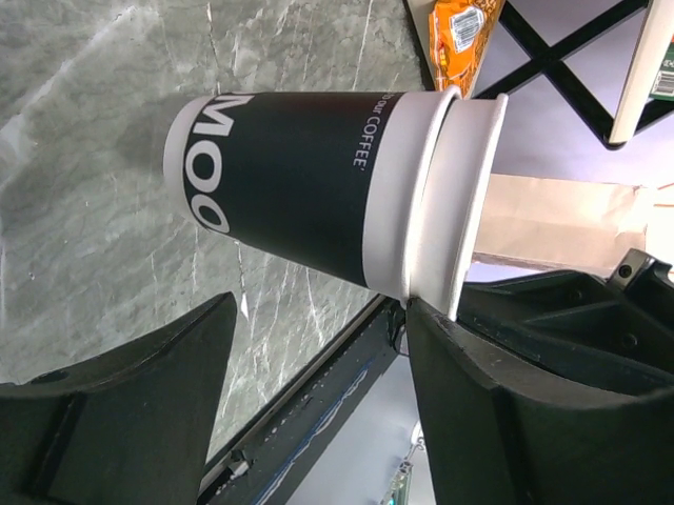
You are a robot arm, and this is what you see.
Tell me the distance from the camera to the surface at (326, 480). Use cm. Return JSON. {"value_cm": 54.8}
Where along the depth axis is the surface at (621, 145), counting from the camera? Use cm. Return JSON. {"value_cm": 50.7}
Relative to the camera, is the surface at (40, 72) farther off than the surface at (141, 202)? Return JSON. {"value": false}
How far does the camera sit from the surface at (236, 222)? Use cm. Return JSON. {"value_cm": 16.0}
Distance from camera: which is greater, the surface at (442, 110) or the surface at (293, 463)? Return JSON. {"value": "surface at (293, 463)"}
